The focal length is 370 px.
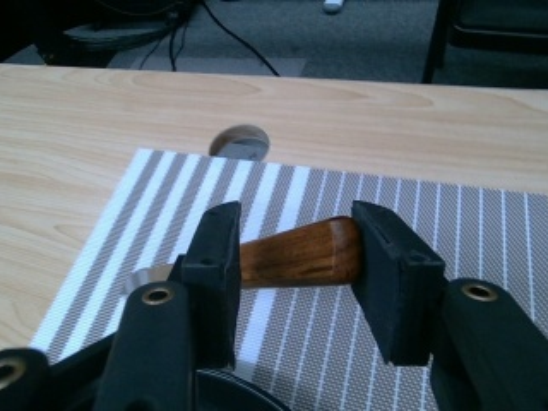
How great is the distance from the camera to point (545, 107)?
271mm

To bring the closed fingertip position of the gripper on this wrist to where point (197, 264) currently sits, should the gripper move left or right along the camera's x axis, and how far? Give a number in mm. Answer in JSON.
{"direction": "left", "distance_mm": 21}

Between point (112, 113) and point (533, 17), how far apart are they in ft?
2.44

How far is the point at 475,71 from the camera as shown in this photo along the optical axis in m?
1.16

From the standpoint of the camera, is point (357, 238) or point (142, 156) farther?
point (142, 156)

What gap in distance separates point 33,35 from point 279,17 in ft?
3.07

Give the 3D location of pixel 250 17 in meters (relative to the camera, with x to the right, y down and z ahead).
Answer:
(-0.095, -0.774, 1.527)

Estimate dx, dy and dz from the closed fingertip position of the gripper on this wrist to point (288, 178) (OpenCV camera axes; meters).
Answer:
(0.005, -0.026, 0.163)

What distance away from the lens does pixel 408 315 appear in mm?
74

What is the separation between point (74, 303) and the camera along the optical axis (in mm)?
250

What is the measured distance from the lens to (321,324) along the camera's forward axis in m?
0.22

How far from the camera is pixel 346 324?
8.49 inches

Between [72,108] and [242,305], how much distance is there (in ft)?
0.90

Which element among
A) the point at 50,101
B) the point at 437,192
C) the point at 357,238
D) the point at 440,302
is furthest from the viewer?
the point at 50,101

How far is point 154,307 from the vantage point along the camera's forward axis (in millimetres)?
65

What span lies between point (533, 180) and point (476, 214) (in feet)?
0.15

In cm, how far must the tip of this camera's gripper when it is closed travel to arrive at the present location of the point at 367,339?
12.7

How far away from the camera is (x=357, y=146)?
281mm

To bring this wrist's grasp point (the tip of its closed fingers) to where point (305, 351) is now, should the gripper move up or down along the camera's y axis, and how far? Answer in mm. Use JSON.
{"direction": "down", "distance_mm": 76}

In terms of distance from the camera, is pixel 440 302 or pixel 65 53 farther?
pixel 65 53

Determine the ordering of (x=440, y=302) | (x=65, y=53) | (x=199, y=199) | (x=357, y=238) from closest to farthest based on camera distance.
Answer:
1. (x=440, y=302)
2. (x=357, y=238)
3. (x=199, y=199)
4. (x=65, y=53)

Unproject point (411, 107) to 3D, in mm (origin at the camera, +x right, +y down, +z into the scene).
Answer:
(107, -77, 291)

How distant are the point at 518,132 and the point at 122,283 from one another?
0.29 m

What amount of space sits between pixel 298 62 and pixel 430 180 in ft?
3.88

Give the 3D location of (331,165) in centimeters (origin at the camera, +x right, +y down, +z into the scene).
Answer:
(4.2, -3.0, 27.6)

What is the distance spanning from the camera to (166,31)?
60.59 inches

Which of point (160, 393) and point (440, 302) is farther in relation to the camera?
point (440, 302)
